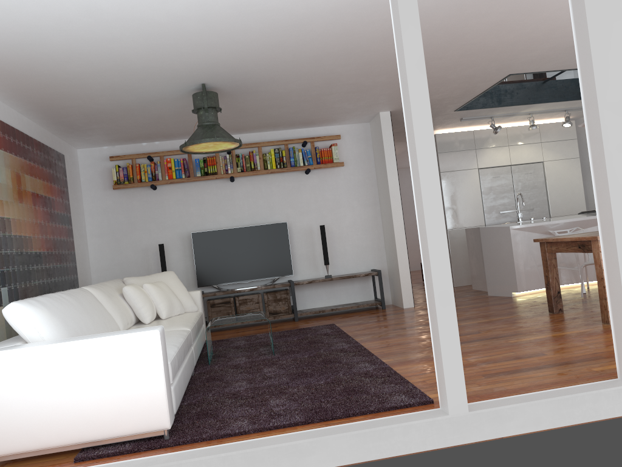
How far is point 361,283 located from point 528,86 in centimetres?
357

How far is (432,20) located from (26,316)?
340 centimetres

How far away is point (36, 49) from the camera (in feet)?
12.2

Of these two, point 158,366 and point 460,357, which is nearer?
point 460,357

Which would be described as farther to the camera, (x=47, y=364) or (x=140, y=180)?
(x=140, y=180)

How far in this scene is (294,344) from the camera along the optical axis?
5113 millimetres

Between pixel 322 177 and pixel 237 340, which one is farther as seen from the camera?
pixel 322 177

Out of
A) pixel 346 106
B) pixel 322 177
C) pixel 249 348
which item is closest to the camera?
pixel 249 348

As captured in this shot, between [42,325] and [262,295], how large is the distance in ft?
13.8

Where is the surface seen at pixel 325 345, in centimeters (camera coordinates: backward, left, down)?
(-488, -13, 102)

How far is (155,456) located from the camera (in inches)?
86.3

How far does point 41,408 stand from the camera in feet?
9.02

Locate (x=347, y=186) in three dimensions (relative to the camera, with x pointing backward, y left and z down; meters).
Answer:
(-7.32, -0.49, -0.64)

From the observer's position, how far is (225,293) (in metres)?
6.72

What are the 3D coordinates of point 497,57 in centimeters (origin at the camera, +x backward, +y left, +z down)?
(-516, -179, -168)

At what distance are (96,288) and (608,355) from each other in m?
3.82

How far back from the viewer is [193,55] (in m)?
4.17

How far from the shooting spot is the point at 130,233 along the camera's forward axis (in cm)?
693

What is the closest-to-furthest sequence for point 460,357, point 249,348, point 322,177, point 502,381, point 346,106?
point 460,357, point 502,381, point 249,348, point 346,106, point 322,177

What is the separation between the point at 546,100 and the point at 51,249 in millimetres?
6546

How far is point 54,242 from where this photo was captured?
5616 millimetres

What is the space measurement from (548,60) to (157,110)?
13.2 ft

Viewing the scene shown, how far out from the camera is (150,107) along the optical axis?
5422 mm
